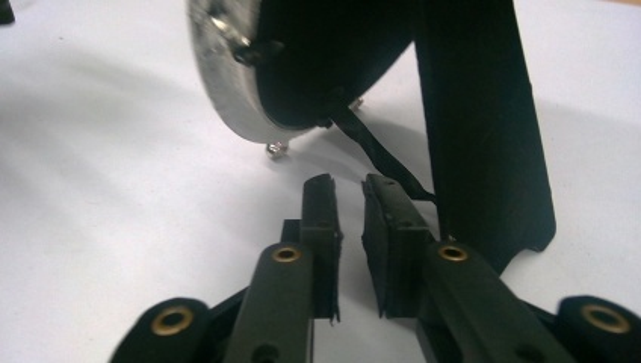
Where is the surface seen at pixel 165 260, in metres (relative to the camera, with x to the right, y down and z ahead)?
(-0.067, 0.034, 0.142)

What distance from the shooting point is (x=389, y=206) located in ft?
0.280

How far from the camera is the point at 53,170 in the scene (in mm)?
181

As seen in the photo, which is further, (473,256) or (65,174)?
(65,174)

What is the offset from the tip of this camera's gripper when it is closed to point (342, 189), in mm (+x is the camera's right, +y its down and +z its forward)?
(2, -2, 50)

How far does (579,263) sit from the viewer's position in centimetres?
13.1

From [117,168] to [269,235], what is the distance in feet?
0.327

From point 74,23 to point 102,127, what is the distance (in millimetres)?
176

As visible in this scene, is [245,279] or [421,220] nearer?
[421,220]

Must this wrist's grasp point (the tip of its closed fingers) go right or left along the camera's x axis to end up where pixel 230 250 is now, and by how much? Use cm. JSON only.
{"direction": "left", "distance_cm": 4.8}

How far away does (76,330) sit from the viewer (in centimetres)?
12.4

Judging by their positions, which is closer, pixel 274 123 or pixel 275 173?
pixel 274 123

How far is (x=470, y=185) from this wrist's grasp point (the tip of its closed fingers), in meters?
0.040

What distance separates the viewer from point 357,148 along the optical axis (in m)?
0.180

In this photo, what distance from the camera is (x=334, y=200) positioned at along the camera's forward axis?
0.089m

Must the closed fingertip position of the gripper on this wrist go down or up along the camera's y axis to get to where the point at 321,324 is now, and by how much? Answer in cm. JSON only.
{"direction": "down", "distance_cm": 4.6}

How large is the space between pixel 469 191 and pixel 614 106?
0.564ft

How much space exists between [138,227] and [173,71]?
5.36 inches

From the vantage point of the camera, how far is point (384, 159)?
0.165 m

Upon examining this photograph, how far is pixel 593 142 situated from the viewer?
0.570 feet

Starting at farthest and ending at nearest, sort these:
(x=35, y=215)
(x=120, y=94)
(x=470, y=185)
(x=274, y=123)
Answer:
1. (x=120, y=94)
2. (x=35, y=215)
3. (x=274, y=123)
4. (x=470, y=185)

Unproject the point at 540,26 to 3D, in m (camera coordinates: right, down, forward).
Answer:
(0.174, -0.122, 0.257)

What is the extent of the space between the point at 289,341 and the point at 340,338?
0.261 feet

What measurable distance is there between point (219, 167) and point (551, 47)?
0.808ft

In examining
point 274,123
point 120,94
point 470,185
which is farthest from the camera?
point 120,94

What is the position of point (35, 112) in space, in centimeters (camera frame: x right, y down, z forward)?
(-18.9, -4.6, 21.6)

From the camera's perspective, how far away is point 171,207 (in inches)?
6.30
